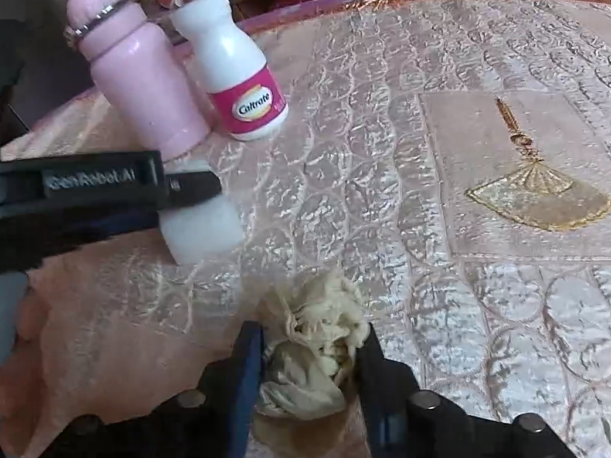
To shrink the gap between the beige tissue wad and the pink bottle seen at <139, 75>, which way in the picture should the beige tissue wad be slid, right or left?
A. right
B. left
B
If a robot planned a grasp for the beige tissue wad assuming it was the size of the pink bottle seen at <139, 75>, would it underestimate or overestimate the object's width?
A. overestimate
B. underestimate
A
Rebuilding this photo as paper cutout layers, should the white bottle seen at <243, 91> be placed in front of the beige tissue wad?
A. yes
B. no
B
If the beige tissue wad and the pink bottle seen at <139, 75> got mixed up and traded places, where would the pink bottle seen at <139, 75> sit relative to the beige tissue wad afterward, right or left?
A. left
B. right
B
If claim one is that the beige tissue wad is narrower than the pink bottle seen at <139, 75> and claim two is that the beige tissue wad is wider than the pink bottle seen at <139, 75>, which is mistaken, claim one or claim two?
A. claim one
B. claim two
B
